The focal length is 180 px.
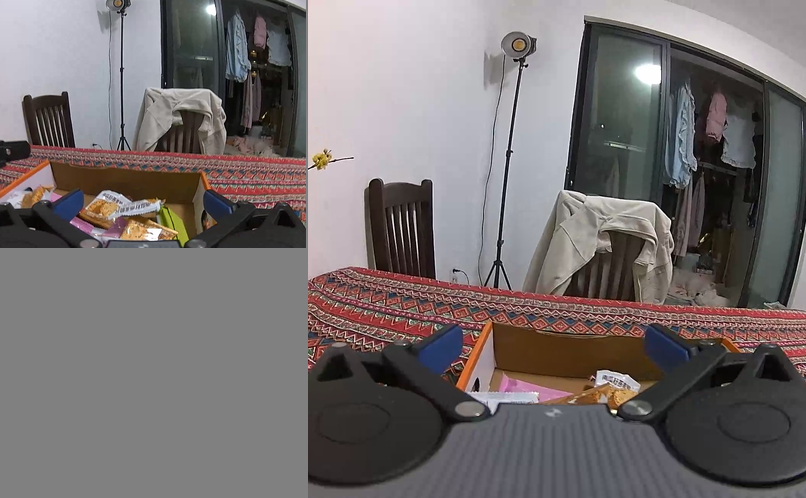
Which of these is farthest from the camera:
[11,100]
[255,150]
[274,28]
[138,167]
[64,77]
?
[255,150]

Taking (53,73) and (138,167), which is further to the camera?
(53,73)

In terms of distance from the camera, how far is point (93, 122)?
1551 mm

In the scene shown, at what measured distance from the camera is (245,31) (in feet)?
7.083

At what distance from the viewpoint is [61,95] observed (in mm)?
1089

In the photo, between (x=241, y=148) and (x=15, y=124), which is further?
(x=241, y=148)

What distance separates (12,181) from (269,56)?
317.6cm

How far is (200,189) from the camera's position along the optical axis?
302 mm

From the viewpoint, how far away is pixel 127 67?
1.772 meters

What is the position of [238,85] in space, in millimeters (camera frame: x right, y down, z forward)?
(1493, -712, 2914)

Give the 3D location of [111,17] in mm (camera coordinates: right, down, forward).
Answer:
(-404, -1127, 1646)

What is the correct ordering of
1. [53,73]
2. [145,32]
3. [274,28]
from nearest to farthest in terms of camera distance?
1. [53,73]
2. [145,32]
3. [274,28]

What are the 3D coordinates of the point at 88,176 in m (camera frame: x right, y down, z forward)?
(-0.130, 0.104, 0.343)

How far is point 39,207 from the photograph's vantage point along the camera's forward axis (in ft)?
0.232

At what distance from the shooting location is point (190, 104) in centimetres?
110.3

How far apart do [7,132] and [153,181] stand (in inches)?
29.52

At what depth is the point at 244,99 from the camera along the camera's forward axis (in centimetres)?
284.7

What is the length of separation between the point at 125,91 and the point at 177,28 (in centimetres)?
93.3

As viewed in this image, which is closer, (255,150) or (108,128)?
(108,128)

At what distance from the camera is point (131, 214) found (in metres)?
0.197

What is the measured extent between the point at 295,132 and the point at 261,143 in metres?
1.217

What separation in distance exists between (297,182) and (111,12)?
2.008 m

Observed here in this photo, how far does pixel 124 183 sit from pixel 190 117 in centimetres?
86.4
